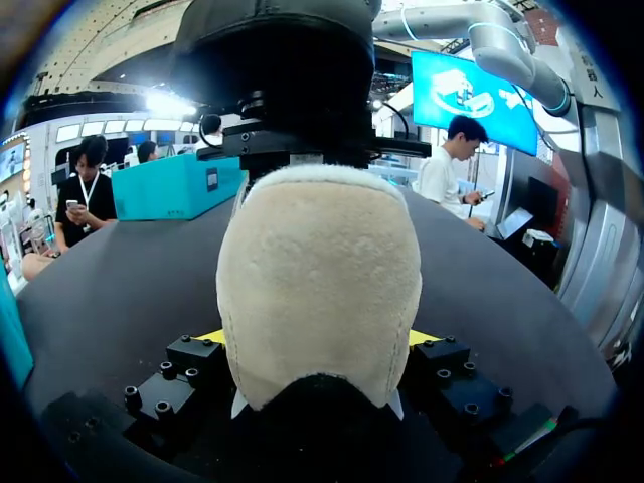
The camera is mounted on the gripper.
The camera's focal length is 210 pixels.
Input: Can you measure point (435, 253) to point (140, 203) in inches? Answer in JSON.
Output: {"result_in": 24.3}
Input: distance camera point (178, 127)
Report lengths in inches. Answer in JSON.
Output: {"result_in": 169.6}
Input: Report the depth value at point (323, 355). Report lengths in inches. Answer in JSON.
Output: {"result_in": 2.0}
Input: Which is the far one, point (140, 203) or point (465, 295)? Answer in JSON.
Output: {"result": "point (140, 203)"}
